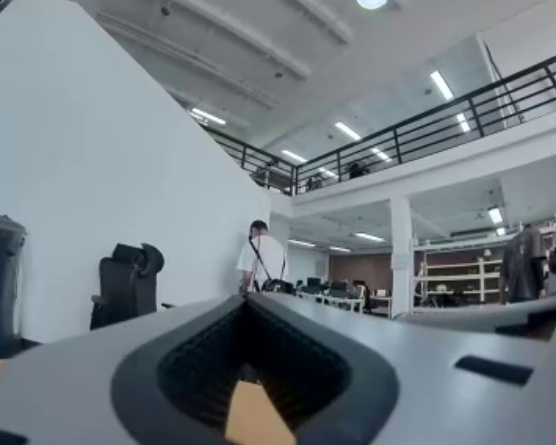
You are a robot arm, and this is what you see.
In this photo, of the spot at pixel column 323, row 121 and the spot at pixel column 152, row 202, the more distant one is the spot at pixel column 323, row 121.
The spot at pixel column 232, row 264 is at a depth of 9ft.
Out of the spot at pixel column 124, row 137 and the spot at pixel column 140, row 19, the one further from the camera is the spot at pixel column 140, row 19.
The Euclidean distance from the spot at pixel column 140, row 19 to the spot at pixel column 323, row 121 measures 20ft.
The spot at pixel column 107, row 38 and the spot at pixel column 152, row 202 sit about 7ft from each other.
